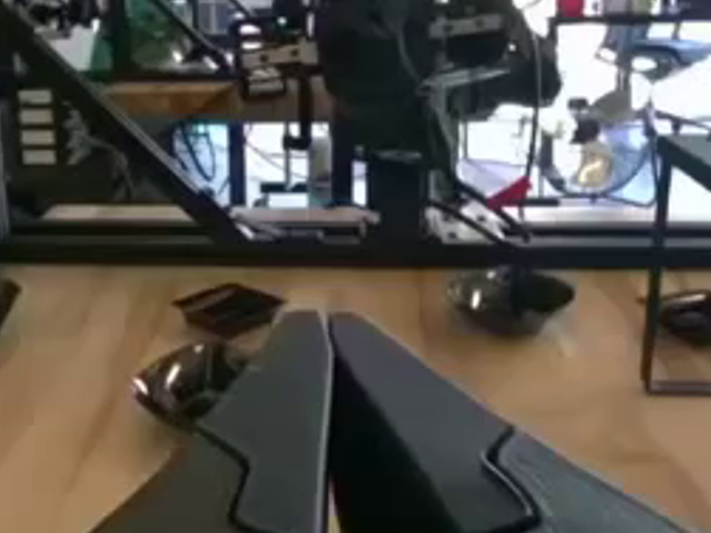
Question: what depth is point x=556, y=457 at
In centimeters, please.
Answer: 7.3 centimeters.

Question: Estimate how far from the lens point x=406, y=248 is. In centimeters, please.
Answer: 77.2 centimeters.

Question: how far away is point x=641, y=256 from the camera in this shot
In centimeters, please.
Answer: 78.1 centimeters.

